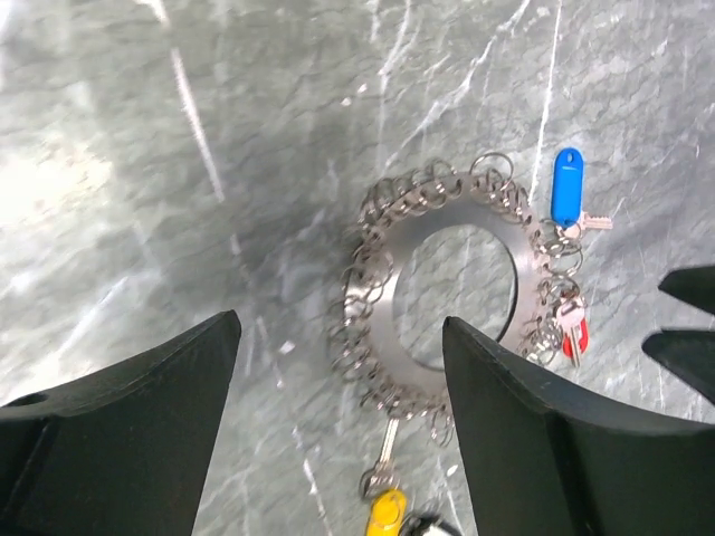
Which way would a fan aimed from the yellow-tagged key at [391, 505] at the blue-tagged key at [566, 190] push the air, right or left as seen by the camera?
Right

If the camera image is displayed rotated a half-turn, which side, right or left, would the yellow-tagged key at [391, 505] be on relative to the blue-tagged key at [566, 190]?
Right

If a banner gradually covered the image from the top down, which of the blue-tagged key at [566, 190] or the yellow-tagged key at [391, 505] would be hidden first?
The blue-tagged key

